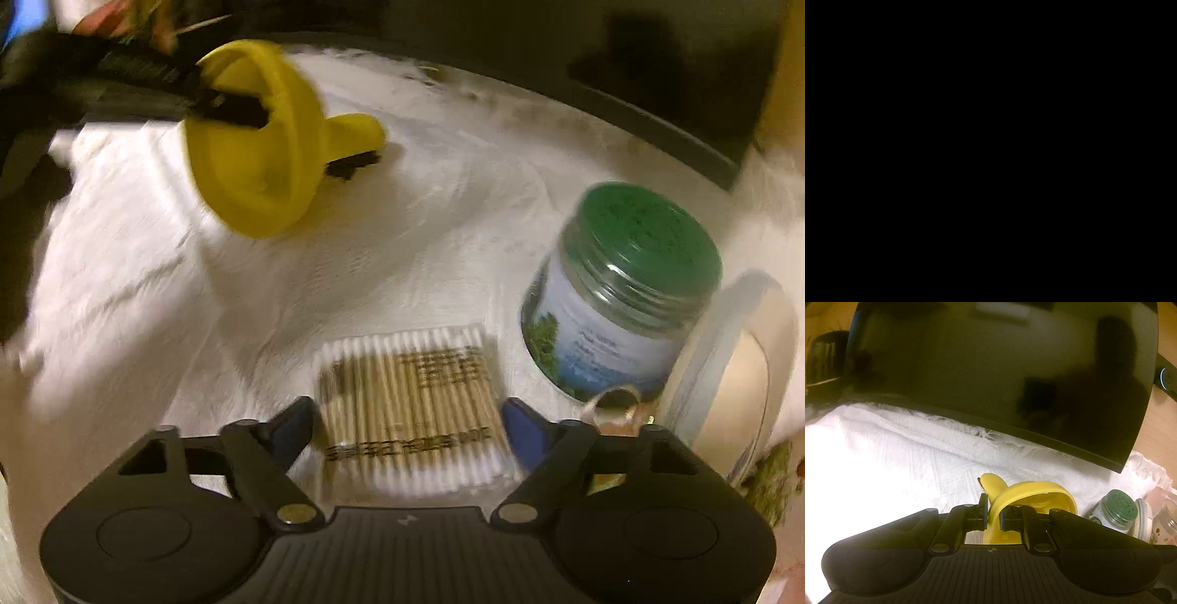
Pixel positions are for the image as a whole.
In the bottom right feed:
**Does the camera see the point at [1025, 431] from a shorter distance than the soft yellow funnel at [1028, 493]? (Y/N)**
N.

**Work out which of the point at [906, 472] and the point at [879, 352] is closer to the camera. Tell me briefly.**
The point at [906, 472] is nearer.

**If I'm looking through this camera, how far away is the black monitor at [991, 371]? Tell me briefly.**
Roughly 25.5 centimetres from the viewpoint.

